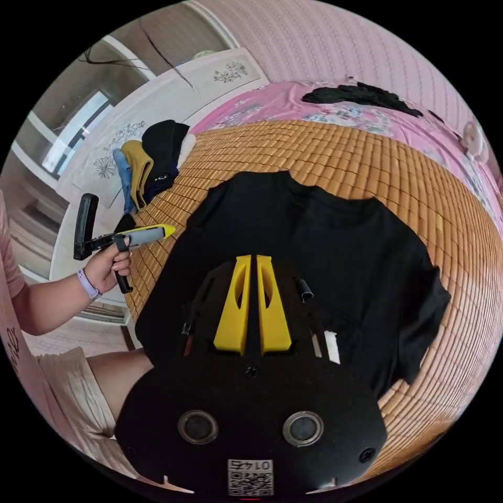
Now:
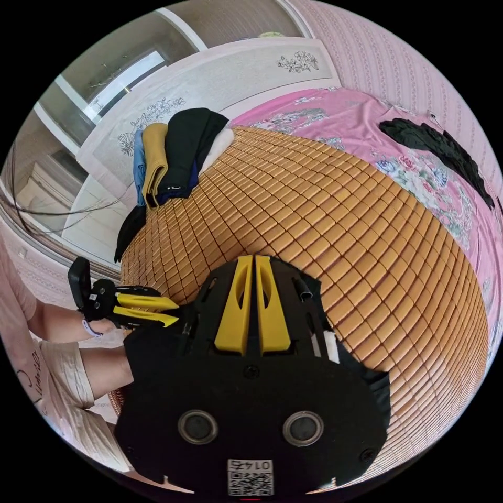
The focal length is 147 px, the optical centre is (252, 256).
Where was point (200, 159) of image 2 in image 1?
[175, 157]
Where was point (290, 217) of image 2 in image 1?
[255, 158]
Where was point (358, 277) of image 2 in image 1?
[311, 164]
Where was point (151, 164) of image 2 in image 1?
[138, 163]
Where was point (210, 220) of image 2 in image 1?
[199, 184]
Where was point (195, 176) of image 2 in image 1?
[174, 168]
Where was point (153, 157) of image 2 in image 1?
[140, 158]
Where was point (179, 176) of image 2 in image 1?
[164, 167]
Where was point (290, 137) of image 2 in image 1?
[239, 126]
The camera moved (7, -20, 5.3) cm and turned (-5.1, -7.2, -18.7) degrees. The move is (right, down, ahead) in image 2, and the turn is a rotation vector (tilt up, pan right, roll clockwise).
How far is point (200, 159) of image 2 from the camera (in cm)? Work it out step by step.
In image 1: (175, 157)
Lens distortion: too large to triangulate
Depth ~ 41.2 cm
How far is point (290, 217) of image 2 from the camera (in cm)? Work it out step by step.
In image 1: (255, 158)
Lens distortion: too large to triangulate
Depth ~ 26.1 cm
